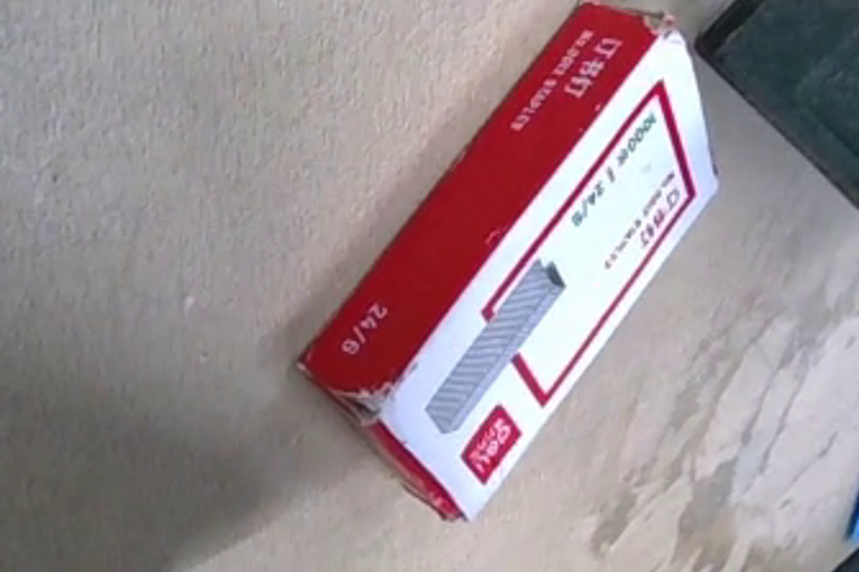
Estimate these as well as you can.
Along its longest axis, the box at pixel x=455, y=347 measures 7.1 centimeters.
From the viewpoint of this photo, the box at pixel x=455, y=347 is 14.8 centimeters away.
